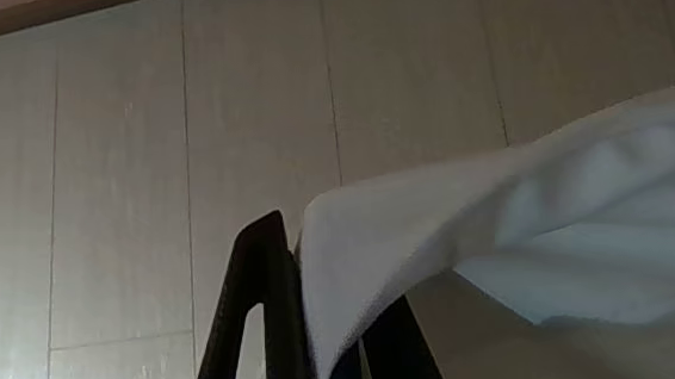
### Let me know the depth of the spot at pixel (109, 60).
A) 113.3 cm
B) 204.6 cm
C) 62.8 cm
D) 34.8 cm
A)

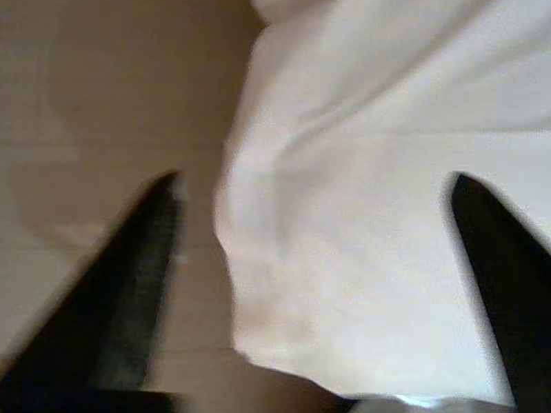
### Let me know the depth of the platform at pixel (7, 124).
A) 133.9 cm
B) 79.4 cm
B)

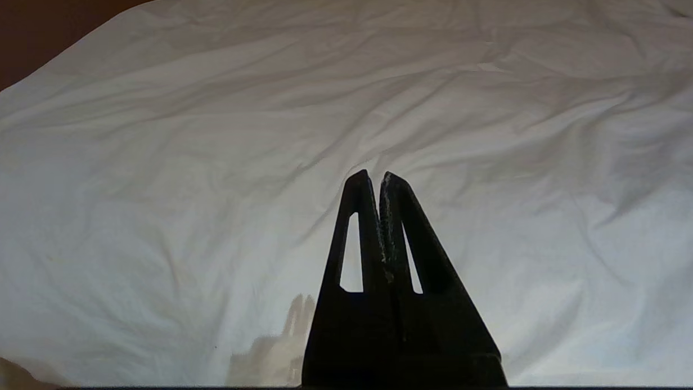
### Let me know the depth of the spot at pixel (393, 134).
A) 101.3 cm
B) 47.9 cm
B)

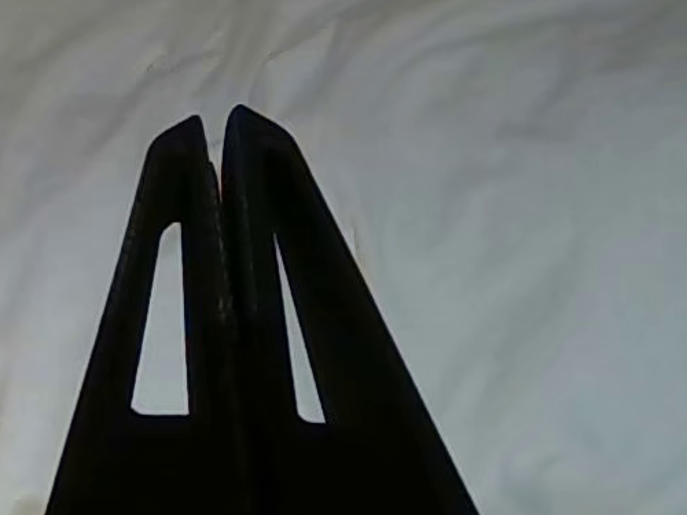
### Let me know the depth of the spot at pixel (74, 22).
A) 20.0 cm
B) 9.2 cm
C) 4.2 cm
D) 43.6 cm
D)

